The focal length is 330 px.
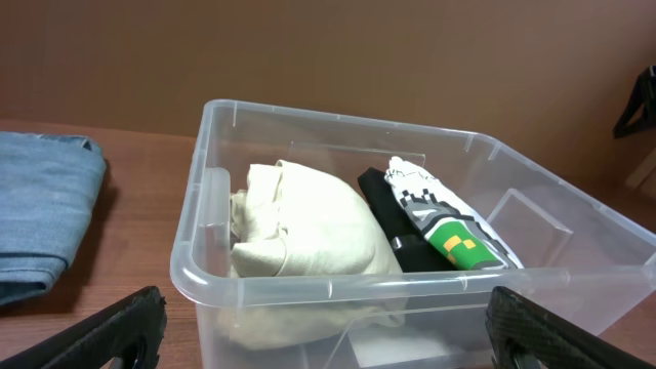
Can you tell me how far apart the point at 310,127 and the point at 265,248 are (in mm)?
197

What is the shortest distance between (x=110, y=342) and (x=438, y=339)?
21.9 cm

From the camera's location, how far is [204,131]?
0.286 meters

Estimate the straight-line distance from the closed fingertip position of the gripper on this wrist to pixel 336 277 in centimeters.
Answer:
7.3

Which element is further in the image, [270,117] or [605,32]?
[605,32]

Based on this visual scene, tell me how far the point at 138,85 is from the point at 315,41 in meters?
0.284

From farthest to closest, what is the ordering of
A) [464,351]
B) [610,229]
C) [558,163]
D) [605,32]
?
[558,163]
[605,32]
[610,229]
[464,351]

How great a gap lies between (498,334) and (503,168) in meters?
0.400

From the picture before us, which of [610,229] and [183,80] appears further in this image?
[183,80]

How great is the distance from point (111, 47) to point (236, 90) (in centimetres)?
18.3

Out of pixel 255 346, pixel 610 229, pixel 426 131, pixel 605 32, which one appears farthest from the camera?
pixel 605 32

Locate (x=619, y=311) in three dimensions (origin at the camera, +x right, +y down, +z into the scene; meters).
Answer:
(0.244, 0.105, 0.276)

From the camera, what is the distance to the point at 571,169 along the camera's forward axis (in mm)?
818

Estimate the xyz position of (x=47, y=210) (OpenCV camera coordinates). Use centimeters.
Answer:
(-25.4, 2.2, 29.8)

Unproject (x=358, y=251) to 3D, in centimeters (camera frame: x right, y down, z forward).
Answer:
(2.4, 5.3, 26.8)

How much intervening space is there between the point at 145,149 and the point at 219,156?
22.1cm

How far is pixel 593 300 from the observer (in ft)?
0.814

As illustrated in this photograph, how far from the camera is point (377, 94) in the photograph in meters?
0.603

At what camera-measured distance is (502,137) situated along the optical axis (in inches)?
28.28

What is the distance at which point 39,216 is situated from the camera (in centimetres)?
29.0

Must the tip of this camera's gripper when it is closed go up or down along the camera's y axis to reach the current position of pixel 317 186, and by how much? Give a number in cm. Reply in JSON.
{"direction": "up", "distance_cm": 3.4}

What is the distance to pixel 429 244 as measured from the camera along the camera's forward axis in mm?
327

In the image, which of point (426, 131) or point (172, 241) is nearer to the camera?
point (172, 241)

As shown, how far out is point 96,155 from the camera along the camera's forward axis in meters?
0.384

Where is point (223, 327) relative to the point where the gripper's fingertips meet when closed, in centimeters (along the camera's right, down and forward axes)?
(-5.1, 3.6, 6.9)

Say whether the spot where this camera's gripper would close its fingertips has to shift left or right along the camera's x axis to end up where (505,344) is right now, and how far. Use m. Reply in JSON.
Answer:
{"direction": "right", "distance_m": 0.047}

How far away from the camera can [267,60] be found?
0.532 m
